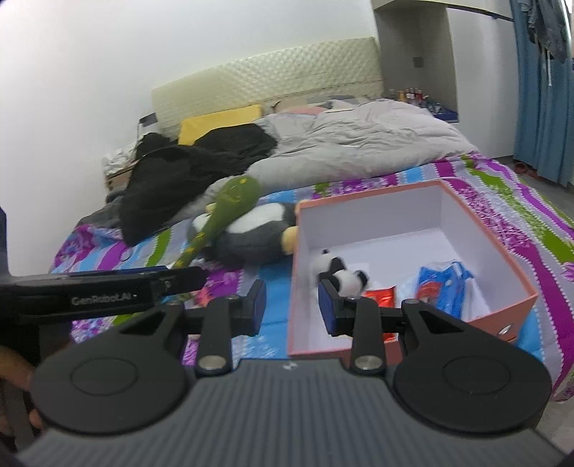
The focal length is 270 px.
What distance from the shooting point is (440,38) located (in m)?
1.361

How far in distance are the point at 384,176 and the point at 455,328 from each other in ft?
2.508

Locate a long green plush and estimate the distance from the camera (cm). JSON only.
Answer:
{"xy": [229, 201], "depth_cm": 57.0}

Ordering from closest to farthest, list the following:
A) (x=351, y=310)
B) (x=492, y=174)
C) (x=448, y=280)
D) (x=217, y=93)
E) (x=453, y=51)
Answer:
(x=351, y=310) < (x=448, y=280) < (x=492, y=174) < (x=453, y=51) < (x=217, y=93)

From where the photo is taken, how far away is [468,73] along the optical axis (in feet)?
4.493

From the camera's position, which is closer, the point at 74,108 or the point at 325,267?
the point at 325,267

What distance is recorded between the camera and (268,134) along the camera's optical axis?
3.695 feet

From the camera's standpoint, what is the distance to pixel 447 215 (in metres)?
0.487

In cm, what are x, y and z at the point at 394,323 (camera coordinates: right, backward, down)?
(4.0, -9.1, 3.8)

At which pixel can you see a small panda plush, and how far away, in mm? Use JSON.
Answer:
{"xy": [340, 274], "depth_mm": 420}

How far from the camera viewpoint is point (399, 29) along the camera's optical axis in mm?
1580

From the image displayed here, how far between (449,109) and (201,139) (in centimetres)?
175.1

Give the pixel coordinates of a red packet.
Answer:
(380, 296)

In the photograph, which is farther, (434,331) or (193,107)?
(193,107)

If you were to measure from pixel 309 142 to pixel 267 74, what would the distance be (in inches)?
46.44

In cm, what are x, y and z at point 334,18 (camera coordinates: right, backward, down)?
(34.7, -160.3, -159.6)

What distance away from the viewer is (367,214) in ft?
1.781

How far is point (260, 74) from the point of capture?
179.2cm

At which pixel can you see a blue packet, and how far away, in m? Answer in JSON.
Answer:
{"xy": [445, 283], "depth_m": 0.358}

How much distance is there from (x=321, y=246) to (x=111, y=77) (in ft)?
7.787

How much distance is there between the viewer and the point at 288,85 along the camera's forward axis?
6.020 ft
